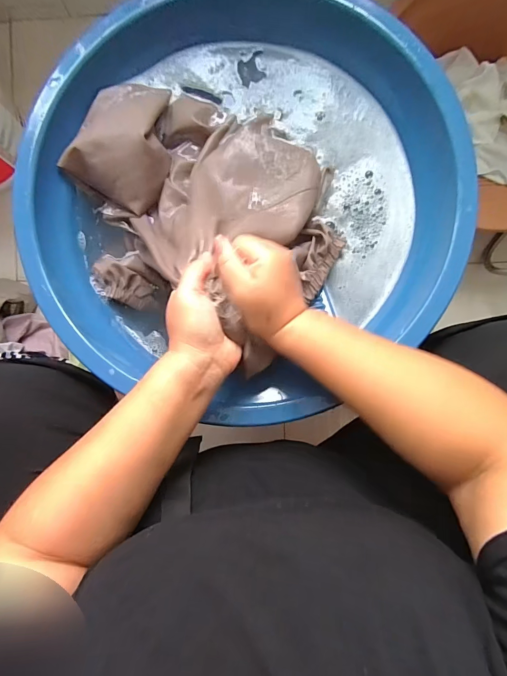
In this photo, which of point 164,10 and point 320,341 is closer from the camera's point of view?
point 320,341

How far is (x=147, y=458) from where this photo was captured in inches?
11.14

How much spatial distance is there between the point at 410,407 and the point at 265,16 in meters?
0.471

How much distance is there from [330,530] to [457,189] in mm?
370

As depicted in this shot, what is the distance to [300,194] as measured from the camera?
0.426 metres

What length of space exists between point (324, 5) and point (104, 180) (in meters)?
0.313

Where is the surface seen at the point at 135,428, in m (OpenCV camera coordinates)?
(-0.095, 0.073, 0.280)

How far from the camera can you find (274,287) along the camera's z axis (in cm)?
31.0

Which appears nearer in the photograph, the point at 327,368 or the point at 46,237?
the point at 327,368

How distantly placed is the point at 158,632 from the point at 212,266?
26.0 centimetres

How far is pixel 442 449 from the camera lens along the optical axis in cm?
25.9

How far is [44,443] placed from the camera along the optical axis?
0.331 m

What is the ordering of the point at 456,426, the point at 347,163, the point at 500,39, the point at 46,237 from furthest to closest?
the point at 500,39 > the point at 347,163 > the point at 46,237 > the point at 456,426

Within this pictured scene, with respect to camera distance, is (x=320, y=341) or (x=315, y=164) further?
(x=315, y=164)

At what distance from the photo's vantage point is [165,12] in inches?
16.98

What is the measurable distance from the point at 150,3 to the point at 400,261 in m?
0.402

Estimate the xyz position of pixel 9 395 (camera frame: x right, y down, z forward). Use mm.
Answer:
(-209, 50, 299)

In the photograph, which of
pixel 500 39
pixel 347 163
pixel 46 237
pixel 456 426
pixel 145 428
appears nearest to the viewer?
pixel 456 426

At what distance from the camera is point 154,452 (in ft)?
0.940

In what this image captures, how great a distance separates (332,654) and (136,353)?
0.351 metres

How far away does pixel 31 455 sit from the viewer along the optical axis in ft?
1.046

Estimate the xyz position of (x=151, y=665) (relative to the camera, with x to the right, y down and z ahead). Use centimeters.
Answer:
(-4.7, 15.2, 15.3)

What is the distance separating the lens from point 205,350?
301 mm
